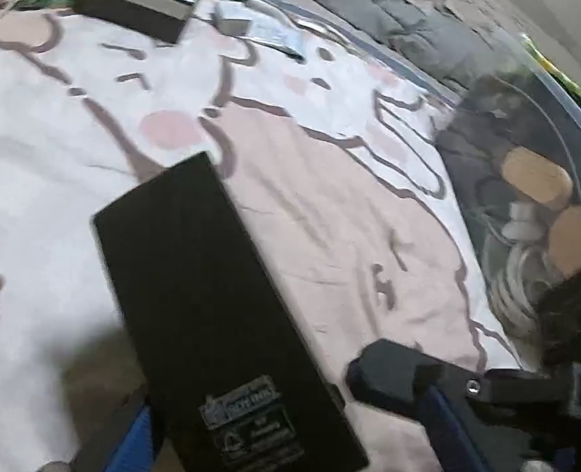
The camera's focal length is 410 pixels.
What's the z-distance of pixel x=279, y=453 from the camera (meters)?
0.091m.

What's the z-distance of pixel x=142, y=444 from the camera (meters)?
0.089m.

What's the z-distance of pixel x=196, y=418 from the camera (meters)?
0.096m.

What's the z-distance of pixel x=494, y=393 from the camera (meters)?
0.109m.

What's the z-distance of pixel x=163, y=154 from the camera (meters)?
0.257m.

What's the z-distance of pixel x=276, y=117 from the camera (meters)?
0.349m.

